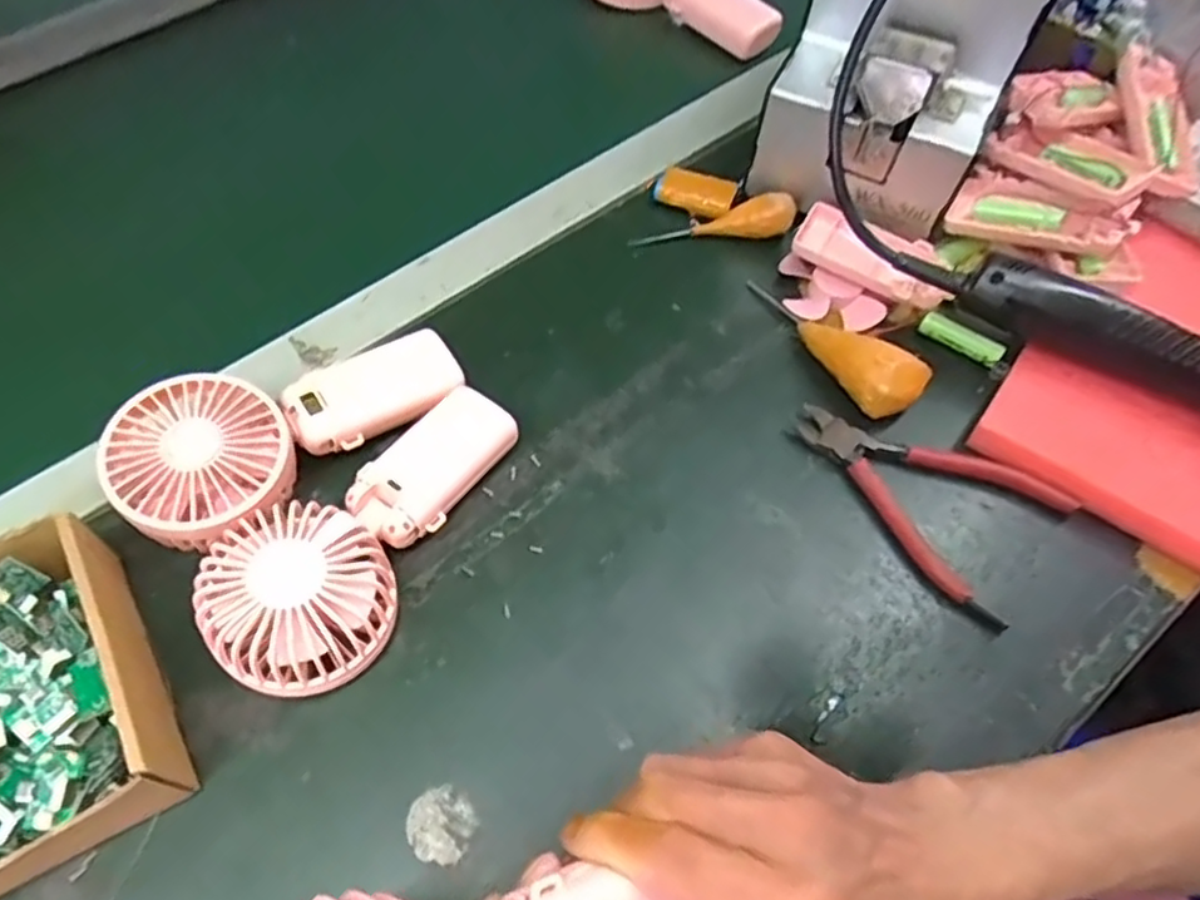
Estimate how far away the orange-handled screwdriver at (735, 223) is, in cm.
51.3
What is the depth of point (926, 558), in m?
0.42
